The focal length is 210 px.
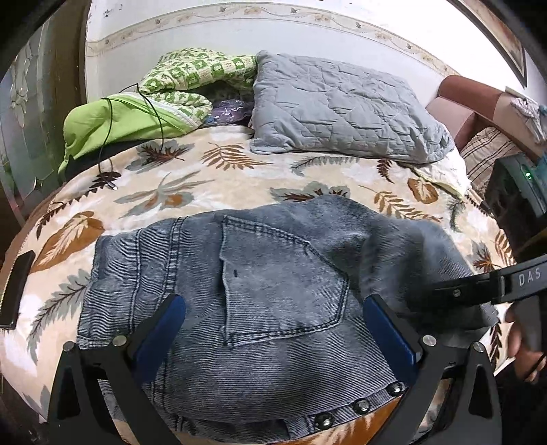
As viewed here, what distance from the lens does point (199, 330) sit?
12.9 cm

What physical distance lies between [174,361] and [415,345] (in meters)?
0.138

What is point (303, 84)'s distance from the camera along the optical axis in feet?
1.544

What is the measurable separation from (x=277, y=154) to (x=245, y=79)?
0.328 meters

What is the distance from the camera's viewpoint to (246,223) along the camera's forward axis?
19.3 cm

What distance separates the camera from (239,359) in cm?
11.9

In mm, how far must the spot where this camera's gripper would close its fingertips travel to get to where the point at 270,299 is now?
36

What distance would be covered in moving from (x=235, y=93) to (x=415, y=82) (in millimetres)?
941

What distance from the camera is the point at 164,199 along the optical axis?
0.299m

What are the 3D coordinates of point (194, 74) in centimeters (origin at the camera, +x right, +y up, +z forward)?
(-21.5, 44.5, 42.2)

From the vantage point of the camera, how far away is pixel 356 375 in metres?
0.122

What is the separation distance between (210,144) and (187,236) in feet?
1.285

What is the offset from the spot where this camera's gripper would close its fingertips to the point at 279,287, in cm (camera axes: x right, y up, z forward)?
(0.6, -0.9, 4.4)

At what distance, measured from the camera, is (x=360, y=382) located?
0.117 metres

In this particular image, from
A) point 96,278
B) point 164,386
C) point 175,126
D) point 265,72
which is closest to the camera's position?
point 164,386

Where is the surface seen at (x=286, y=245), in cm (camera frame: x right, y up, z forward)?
(1.4, -1.0, 20.7)

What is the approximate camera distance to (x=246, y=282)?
16.6cm

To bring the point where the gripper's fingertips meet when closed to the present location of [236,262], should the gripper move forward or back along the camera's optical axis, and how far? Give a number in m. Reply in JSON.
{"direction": "forward", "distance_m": 0.047}

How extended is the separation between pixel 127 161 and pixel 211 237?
37.9 cm

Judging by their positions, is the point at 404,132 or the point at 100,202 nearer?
the point at 100,202

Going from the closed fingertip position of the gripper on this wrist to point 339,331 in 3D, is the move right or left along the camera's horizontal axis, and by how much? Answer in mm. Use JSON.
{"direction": "right", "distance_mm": 56}

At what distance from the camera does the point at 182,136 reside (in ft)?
1.589

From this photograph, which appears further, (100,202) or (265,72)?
(265,72)

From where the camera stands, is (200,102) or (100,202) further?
(200,102)

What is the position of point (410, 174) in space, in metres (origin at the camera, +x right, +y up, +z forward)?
(0.398, 0.177, 0.494)

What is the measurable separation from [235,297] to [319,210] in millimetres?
149

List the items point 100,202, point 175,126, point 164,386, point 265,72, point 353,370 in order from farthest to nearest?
point 265,72
point 175,126
point 100,202
point 353,370
point 164,386
